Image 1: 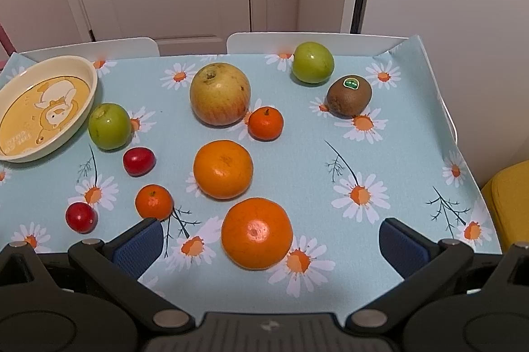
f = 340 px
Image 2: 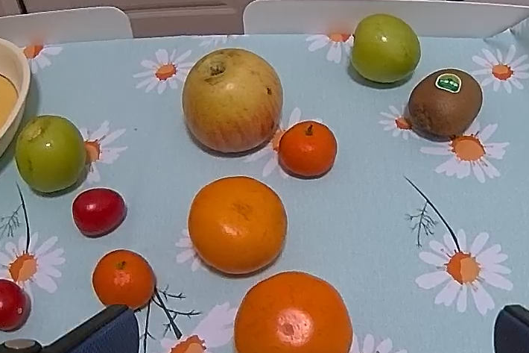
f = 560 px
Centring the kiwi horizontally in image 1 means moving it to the left.
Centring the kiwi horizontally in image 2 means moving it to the left.
